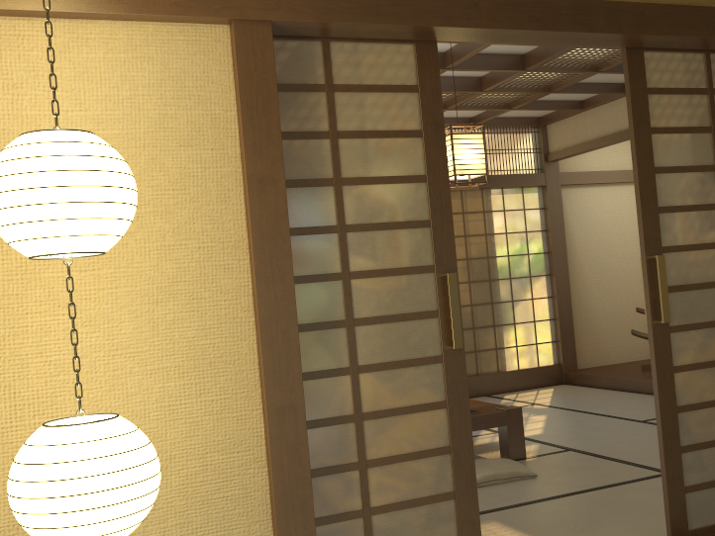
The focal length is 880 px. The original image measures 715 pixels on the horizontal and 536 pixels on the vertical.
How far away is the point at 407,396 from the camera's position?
11.2ft

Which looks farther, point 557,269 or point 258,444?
point 557,269

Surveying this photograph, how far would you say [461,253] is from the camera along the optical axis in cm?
938

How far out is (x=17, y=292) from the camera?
2.83 m

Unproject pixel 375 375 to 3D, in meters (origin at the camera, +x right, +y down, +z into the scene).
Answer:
(0.07, 0.41, 3.37)

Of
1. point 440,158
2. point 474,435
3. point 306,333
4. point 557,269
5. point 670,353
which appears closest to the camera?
point 306,333

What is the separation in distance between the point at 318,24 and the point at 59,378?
59.5 inches

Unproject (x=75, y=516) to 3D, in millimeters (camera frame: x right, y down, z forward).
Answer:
(-649, 575, 2059)

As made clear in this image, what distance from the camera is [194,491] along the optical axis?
2.98 meters

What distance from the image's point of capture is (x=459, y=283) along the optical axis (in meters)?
9.35

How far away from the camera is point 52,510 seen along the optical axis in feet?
6.74

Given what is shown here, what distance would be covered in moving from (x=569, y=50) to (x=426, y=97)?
3.66m

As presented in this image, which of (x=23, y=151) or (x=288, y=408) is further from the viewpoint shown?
(x=288, y=408)

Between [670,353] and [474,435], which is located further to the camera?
[474,435]

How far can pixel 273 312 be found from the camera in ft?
10.0

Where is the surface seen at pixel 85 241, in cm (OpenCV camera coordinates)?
(-65, -6, 215)

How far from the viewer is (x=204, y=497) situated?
2995mm

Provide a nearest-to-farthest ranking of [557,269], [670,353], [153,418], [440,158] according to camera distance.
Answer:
[153,418] < [440,158] < [670,353] < [557,269]

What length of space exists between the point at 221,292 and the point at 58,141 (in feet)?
3.39

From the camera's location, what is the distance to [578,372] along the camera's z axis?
9.50 m

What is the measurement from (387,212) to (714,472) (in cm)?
196

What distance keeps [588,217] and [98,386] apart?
312 inches

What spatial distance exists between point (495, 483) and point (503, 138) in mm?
5206
